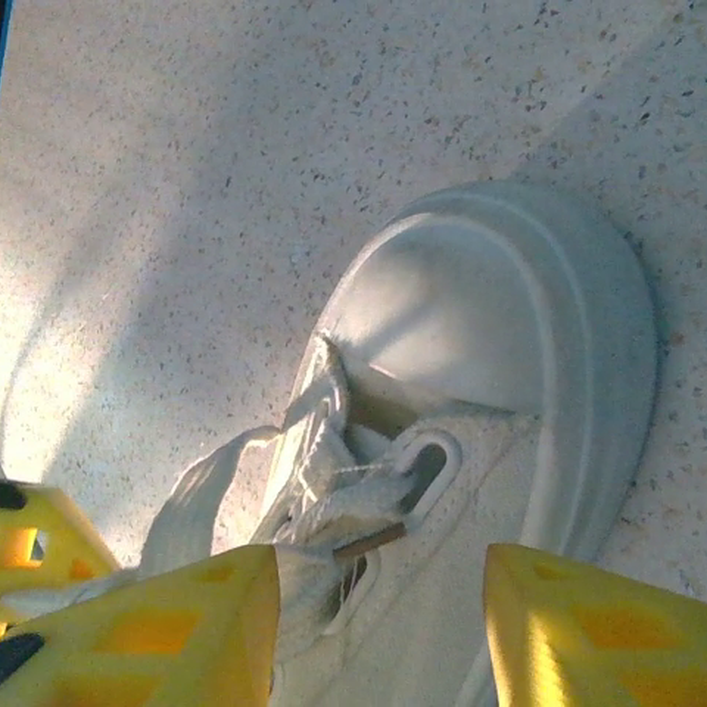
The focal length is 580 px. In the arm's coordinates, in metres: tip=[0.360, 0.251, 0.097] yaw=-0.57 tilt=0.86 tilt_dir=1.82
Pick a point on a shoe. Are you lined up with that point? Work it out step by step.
Shoe: pixel (469, 411)
Where the gripper would land, going straight down: (502, 531)
Error right in the picture ≈ -0.005 m
Error up in the picture ≈ 0.026 m
Picture right, in the arm's axes = (cos(yaw), sin(yaw)) = (cos(-0.57), sin(-0.57)) = (0.842, -0.540)
Picture up, in the arm's axes = (-sin(yaw), cos(yaw)) = (0.540, 0.842)
Move = error right × picture right + error up × picture up = -0.005 × (0.842, -0.540) + 0.026 × (0.540, 0.842) = (0.010, 0.025) m
Target = tip + move = (0.360, 0.251) + (0.010, 0.025) = (0.370, 0.276) m
Distance to move = √(0.010² + 0.025²) = 0.027 m
Lined up (within 0.02 m)? 0.027 ≥ 0.02, so no
